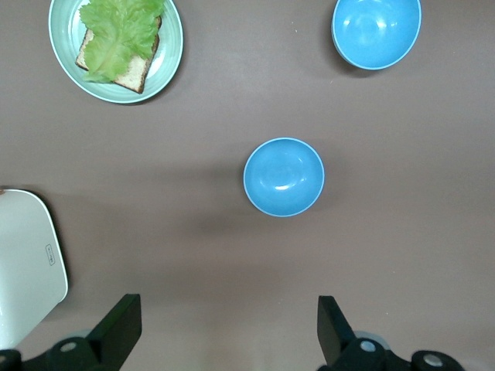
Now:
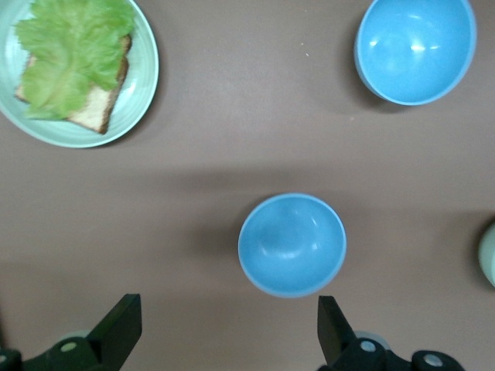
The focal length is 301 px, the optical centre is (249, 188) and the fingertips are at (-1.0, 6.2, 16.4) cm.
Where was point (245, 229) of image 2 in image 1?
[249, 164]
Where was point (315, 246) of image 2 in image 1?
[302, 180]
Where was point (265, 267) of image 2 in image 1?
[265, 196]
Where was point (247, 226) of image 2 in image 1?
[250, 162]
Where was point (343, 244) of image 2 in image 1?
[323, 178]
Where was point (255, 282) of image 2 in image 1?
[257, 205]
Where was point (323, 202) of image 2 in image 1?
[307, 144]
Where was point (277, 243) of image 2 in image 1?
[273, 178]
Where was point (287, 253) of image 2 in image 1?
[281, 186]
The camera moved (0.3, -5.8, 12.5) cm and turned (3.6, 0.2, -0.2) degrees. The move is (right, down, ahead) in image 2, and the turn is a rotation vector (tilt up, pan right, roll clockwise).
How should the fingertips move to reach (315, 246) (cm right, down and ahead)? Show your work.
In image 1: (302, 180)
Lens distortion: small
Without the rotation = (302, 180) rotated by (-3.6, -0.2, 0.2) degrees = (301, 199)
Parallax in y = 199 − 246 = -47 px
Pixels from centre = 199 − 188 = 11 px
Depth = (focal length × move down − pixels from centre × move ahead) ÷ parallax = (301 × (-5.8) − 11 × 12.5) ÷ (-47) = (-1745.8 − 137.5) ÷ (-47) = -1883.3 ÷ (-47) = 40.1 cm
Right of the camera = (x − centre x) × depth ÷ focal length = (315 − 249) × 40.1 ÷ 301 = 8.8 cm
Down from the camera = (y − centre y) × depth ÷ focal length = (246 − 188) × 40.1 ÷ 301 = 7.7 cm
From the fingertips = (right, down, depth) − fingertips = (8.8, 7.7, 40.1) − (-1.0, 6.2, 16.4) = (9.8, 1.5, 23.7) cm
Would closing now pinch that exact spot? no
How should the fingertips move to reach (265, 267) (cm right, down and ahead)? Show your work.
In image 1: (265, 196)
Lens distortion: small
Without the rotation = (265, 196) rotated by (-3.6, -0.2, 0.2) degrees = (264, 215)
Parallax in y = 215 − 267 = -52 px
Pixels from centre = 215 − 188 = 27 px
Depth = (focal length × move down − pixels from centre × move ahead) ÷ parallax = (301 × (-5.8) − 27 × 12.5) ÷ (-52) = (-1745.8 − 337.5) ÷ (-52) = -2083.3 ÷ (-52) = 40.1 cm
Right of the camera = (x − centre x) × depth ÷ focal length = (265 − 249) × 40.1 ÷ 301 = 2.1 cm
Down from the camera = (y − centre y) × depth ÷ focal length = (267 − 188) × 40.1 ÷ 301 = 10.5 cm
From the fingertips = (right, down, depth) − fingertips = (2.1, 10.5, 40.1) − (-1.0, 6.2, 16.4) = (3.1, 4.3, 23.7) cm
Would closing now pinch that exact spot? no
